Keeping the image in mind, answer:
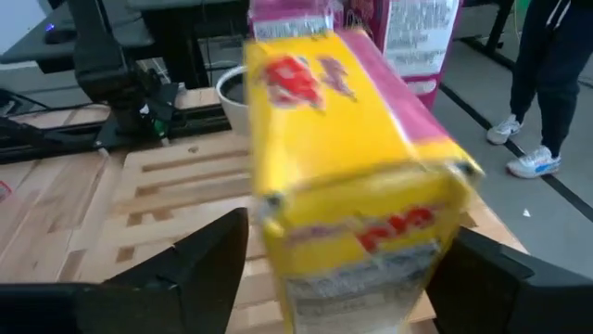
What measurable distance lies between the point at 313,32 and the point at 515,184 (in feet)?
5.845

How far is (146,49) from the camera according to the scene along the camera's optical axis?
81.7 centimetres

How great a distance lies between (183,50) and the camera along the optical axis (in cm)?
84.7

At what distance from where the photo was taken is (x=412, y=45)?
0.157 m

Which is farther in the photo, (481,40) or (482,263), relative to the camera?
(481,40)

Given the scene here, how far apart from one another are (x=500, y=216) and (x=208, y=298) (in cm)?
164.0

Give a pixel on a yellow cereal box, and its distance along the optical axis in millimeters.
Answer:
(357, 159), 55 millimeters

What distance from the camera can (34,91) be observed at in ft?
7.561

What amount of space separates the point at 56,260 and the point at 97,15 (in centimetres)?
35.1

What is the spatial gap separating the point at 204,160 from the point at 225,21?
70.0 cm

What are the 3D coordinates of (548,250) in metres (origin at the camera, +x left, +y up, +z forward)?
(-1.034, -0.345, 1.255)

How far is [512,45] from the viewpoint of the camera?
276.9 cm

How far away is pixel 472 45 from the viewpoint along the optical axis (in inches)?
113.29

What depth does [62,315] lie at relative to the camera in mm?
36

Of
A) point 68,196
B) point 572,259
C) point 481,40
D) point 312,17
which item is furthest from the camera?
point 481,40

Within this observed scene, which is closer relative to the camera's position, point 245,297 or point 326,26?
point 326,26

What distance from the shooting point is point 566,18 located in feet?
3.996

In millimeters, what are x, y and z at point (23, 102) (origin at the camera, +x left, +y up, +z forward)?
(1341, 315, 1434)
